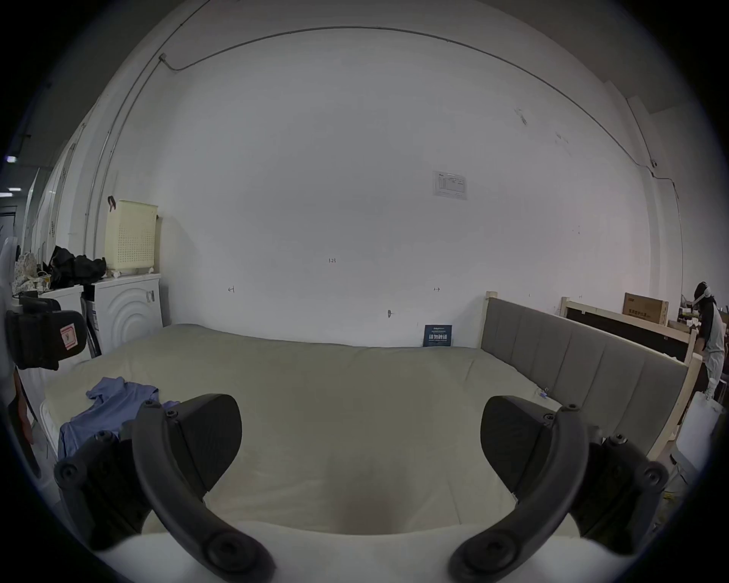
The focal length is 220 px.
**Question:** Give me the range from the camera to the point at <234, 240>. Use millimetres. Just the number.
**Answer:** 1138

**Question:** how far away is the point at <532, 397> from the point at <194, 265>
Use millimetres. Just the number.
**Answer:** 1912

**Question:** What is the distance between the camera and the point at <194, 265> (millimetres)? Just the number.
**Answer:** 1148

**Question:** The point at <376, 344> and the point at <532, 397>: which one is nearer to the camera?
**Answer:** point at <532, 397>

